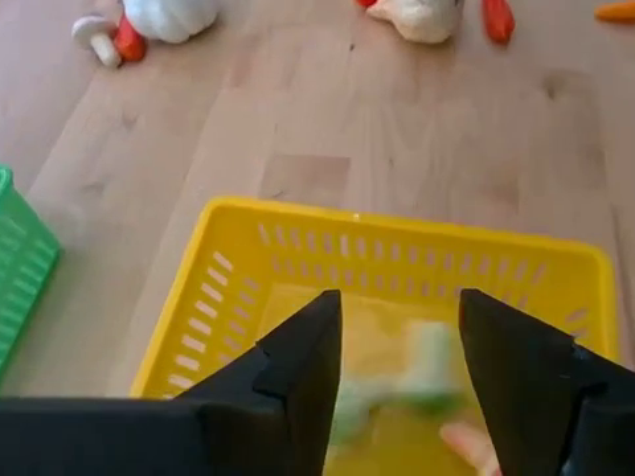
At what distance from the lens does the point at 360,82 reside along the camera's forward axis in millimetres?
273

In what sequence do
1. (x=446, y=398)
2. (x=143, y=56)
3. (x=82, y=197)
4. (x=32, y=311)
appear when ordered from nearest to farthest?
(x=446, y=398), (x=32, y=311), (x=82, y=197), (x=143, y=56)

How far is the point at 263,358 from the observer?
70mm

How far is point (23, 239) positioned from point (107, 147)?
8.6 cm

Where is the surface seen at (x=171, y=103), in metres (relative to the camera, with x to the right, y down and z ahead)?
(-0.094, -0.087, 0.289)

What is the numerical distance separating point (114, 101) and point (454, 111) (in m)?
0.222

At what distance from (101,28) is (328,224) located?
25.2 cm

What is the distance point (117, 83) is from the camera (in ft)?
1.005

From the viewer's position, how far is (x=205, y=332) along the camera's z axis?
0.173 meters

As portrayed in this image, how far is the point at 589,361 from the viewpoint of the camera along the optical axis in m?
0.063

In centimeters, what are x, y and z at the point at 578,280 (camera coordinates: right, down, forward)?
(9.4, 1.6, 14.5)

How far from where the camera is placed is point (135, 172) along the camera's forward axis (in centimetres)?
26.6

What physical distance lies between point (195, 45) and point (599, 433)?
33.2 cm

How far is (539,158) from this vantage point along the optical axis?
226 millimetres

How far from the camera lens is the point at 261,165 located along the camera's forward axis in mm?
254

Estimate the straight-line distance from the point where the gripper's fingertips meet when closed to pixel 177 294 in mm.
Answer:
87

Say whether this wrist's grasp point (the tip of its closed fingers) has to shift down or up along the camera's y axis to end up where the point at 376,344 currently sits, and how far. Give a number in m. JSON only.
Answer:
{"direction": "down", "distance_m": 0.028}

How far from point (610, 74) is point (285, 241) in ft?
0.742

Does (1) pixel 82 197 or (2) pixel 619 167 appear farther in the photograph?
(1) pixel 82 197

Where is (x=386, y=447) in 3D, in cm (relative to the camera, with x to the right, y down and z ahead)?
(2.8, 8.5, 17.1)

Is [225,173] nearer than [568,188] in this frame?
No

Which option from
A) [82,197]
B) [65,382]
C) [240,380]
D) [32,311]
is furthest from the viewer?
[82,197]

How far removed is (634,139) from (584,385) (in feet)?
0.751

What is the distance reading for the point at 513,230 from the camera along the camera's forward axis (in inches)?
8.22

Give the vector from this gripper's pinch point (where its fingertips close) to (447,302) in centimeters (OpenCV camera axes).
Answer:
(3.7, 0.9, 8.0)

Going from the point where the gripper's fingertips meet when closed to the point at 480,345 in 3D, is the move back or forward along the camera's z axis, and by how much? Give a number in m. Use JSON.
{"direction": "back", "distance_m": 0.020}
